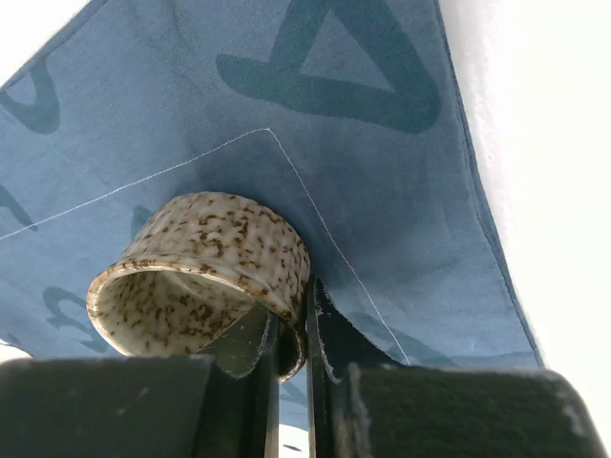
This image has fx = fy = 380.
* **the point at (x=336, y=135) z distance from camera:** 10.4 cm
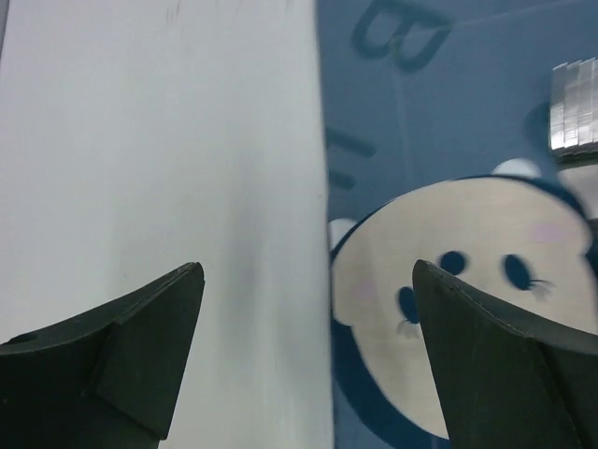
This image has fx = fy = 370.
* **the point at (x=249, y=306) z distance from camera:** 21.5 cm
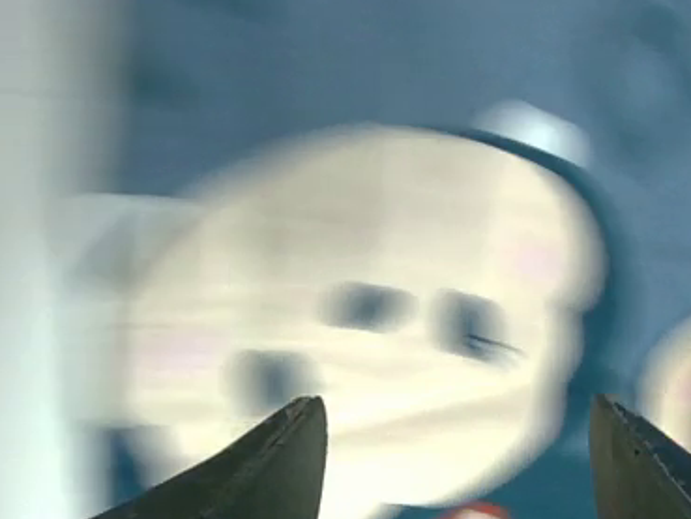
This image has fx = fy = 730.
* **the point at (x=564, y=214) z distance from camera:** 19.9 cm
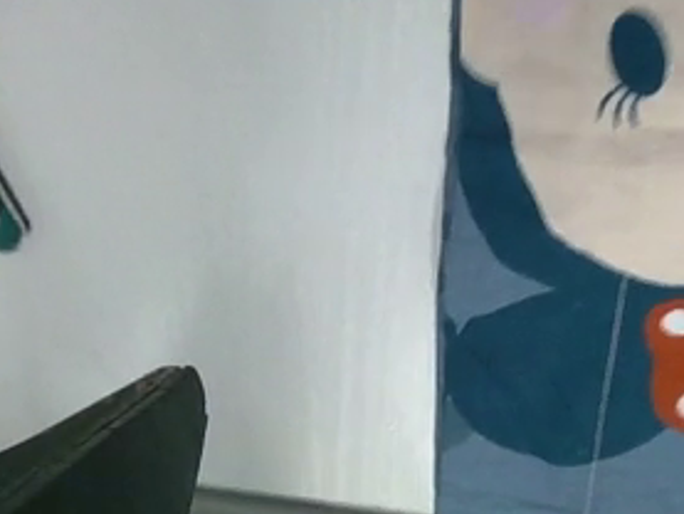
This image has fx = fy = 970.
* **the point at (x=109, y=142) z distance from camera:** 25.4 cm
